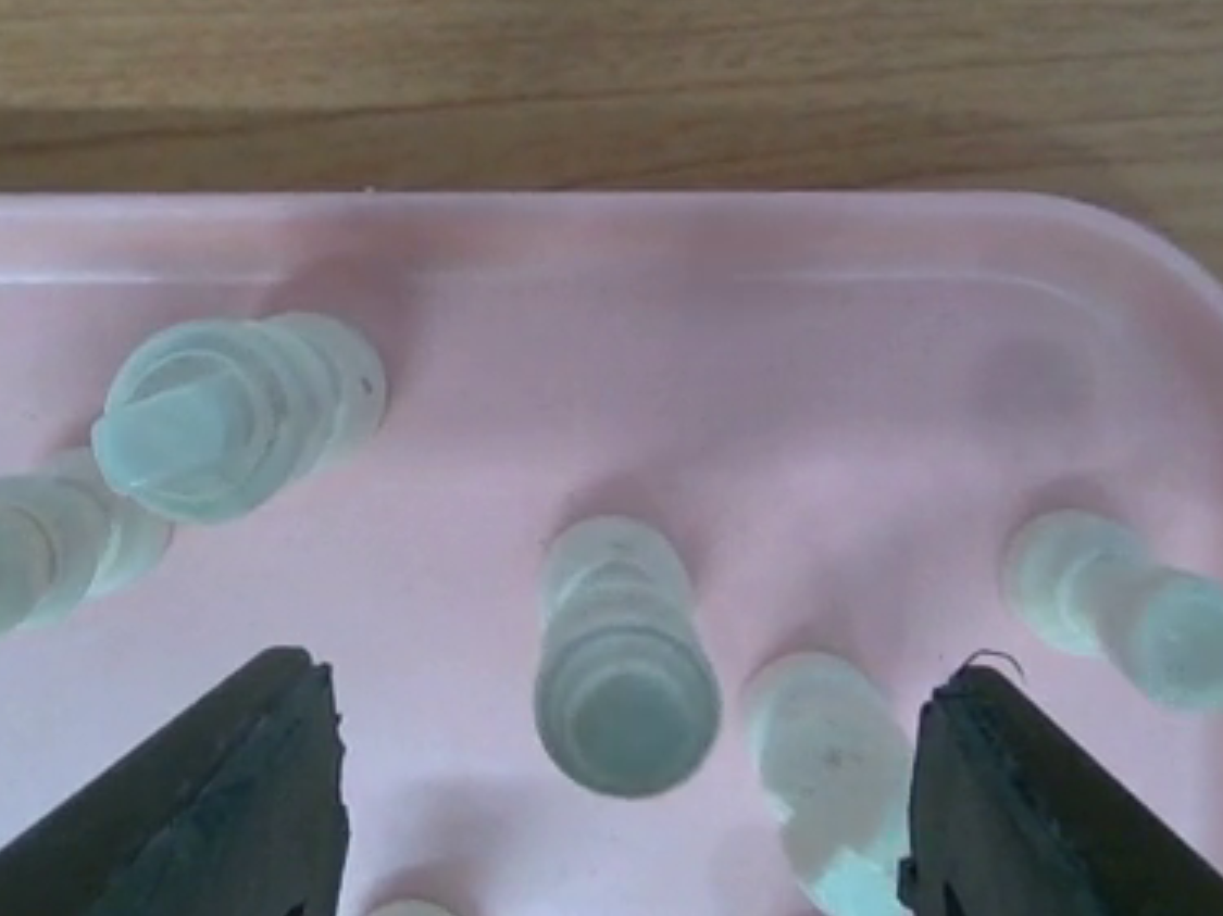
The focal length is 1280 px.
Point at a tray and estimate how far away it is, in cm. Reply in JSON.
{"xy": [833, 389], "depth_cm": 15.2}
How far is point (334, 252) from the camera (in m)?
0.149
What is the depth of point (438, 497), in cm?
15.1
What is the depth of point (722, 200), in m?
0.148
